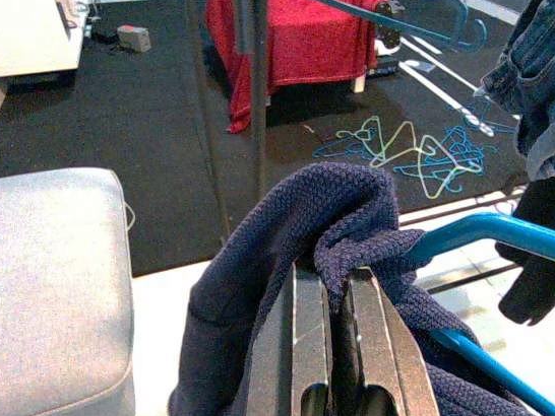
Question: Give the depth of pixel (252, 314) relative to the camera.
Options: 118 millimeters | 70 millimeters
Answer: 118 millimeters

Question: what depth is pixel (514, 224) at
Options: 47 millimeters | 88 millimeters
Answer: 88 millimeters

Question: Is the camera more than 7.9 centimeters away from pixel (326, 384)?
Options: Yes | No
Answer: No

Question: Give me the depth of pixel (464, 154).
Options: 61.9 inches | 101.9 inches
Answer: 61.9 inches

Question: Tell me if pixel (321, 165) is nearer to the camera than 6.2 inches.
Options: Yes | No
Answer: Yes

